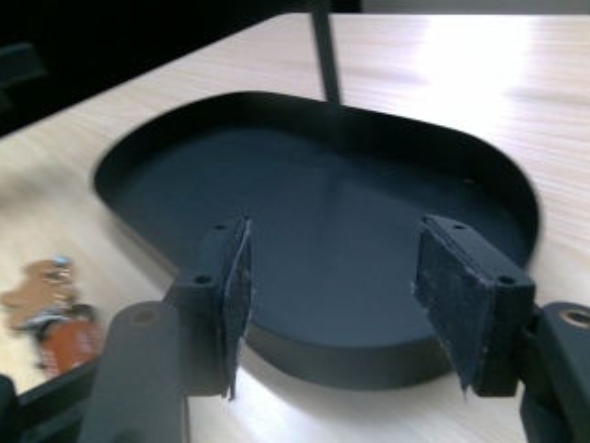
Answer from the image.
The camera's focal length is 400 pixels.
The surface at (x=351, y=179) has a depth from the camera of 25.6 centimeters.
The surface at (x=284, y=401) has a depth from the camera of 15.6 centimeters.
The surface at (x=244, y=179) has a depth from the camera of 28.4 centimeters.
